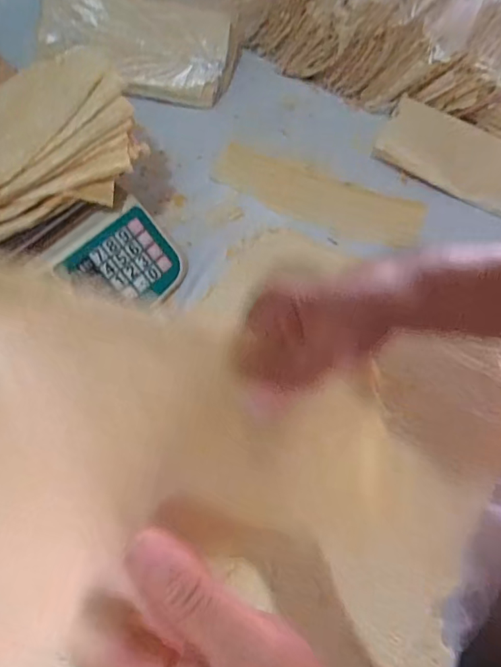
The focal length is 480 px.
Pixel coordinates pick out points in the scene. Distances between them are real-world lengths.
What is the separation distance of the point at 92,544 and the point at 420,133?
2.185 ft

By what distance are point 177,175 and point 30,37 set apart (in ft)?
2.031

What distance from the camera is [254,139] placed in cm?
70.3

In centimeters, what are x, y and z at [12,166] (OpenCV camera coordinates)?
(-22.2, -15.6, 42.0)

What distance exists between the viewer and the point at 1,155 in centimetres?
42.5

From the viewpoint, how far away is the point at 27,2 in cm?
93.7

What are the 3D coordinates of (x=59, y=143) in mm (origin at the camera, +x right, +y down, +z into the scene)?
(-183, -181, 433)

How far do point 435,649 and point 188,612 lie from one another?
0.946 feet

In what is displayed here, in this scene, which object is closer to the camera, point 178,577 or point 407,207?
point 178,577

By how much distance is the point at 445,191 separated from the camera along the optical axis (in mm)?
653

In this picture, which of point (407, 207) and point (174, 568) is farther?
point (407, 207)

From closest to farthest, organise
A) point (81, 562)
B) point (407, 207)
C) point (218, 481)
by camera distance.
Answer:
point (81, 562) → point (218, 481) → point (407, 207)

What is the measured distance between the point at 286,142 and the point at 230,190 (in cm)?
13.7

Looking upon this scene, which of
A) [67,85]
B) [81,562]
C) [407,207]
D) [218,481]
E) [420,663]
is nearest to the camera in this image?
[81,562]

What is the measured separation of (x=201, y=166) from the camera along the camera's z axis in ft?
2.194

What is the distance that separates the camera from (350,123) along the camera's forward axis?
0.738 m

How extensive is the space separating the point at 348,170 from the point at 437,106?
16.2cm

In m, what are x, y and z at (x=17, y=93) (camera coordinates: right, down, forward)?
(-0.247, -0.253, 0.475)

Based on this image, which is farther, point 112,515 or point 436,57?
point 436,57

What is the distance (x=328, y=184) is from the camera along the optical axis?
2.182ft

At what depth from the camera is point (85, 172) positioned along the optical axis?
0.437 m

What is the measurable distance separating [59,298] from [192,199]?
19.51 inches

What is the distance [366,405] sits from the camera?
33.6 cm
